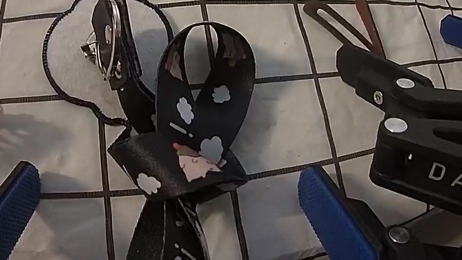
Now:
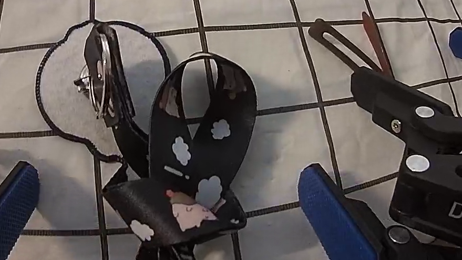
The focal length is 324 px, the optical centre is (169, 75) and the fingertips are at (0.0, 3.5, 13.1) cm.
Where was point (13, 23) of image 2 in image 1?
out of view
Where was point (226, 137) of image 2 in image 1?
[226, 101]
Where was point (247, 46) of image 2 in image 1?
[245, 19]
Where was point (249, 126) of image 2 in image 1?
[248, 91]
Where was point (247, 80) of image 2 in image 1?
[246, 48]
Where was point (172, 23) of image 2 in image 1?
out of view
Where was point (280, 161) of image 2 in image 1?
[278, 127]
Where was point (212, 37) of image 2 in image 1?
[212, 9]
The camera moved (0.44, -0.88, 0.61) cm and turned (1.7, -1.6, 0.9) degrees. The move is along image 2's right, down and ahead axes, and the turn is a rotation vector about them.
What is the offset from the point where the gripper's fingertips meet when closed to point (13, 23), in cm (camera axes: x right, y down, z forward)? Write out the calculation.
In image 1: out of view, so can't triangulate
Depth by eye ≈ 13.2 cm
Right of the camera ≈ -7.0 cm
Down from the camera ≈ -2.3 cm
From the fingertips = (right, down, depth) - fingertips = (-7.0, -2.3, 13.2) - (0.0, 3.5, 13.1) = (-7.0, -5.8, 0.1) cm
Would the fingertips close on that exact spot? no
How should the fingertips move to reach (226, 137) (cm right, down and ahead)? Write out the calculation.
In image 1: (226, 101)
Lens distortion: small
Without the rotation = (226, 101) rotated by (-1.7, 1.6, -0.9) degrees = (236, 110)
Parallax in y = 110 - 137 = -27 px
Pixels from centre = 110 - 75 = 35 px
Depth = (focal length × move down - pixels from centre × move ahead) / parallax = (324 × (-0.88) - 35 × 0.61) / (-27) = (-285.12 - 21.35) / (-27) = -306.47 / (-27) = 11.4 cm
Right of the camera = (x - centre x) × depth / focal length = (226 - 169) × 11.4 / 324 = 2.0 cm
Down from the camera = (y - centre y) × depth / focal length = (137 - 75) × 11.4 / 324 = 2.2 cm
From the fingertips = (right, down, depth) - fingertips = (2.0, 2.2, 11.4) - (0.0, 3.5, 13.1) = (2.0, -1.3, -1.7) cm
Would the fingertips close on that exact spot? maybe
